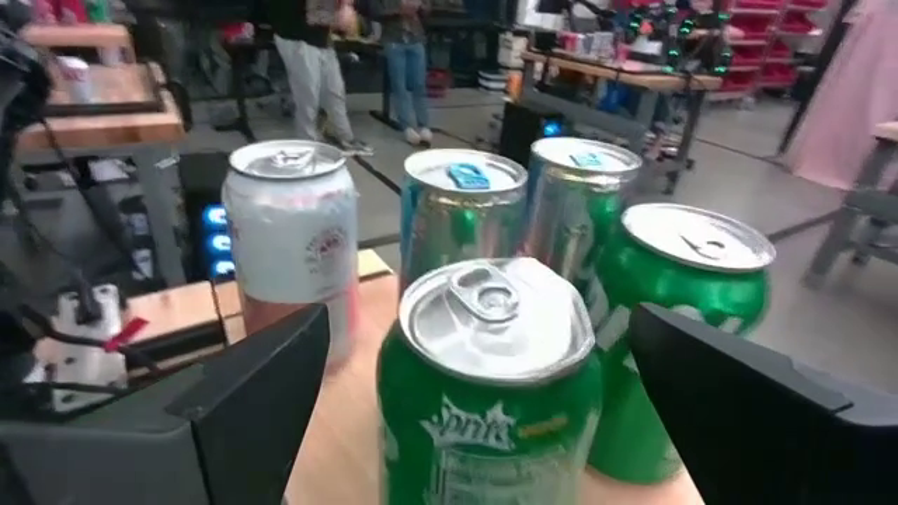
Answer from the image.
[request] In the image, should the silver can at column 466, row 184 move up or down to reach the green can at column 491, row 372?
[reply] down
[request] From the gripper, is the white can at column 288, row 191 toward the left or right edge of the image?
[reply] left
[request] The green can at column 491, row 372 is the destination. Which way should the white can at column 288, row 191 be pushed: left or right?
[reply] right
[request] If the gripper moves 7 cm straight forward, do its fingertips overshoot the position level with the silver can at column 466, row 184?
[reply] no
